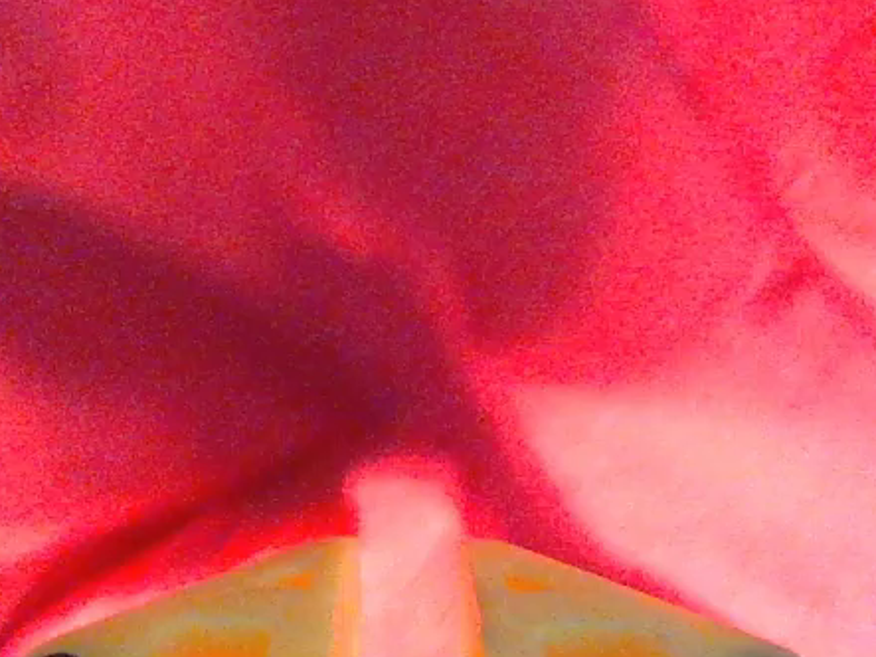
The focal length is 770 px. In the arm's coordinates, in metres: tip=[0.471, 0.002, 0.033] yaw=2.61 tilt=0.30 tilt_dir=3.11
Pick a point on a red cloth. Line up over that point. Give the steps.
Red cloth: pixel (224, 163)
Going straight down, the gripper lands at: (373, 491)
Offset right in the image ≈ -0.018 m
Offset up in the image ≈ 0.048 m
Image right, in the arm's axes = (cos(yaw), sin(yaw)) = (cos(2.61), sin(2.61)) = (-0.862, 0.507)
Image up, in the arm's axes = (-sin(yaw), cos(yaw)) = (-0.507, -0.862)
Move = offset right * image right + offset up * image up = -0.018 * (-0.862, 0.507) + 0.048 * (-0.507, -0.862) = (-0.009, -0.051) m
Goal = tip + move = (0.471, 0.002) + (-0.009, -0.051) = (0.462, -0.049) m
Distance to move = sqrt((-0.009)^2 + (-0.051)^2) = 0.052 m
Already lined up (within 0.02 m)? 0.052 >= 0.02, so no
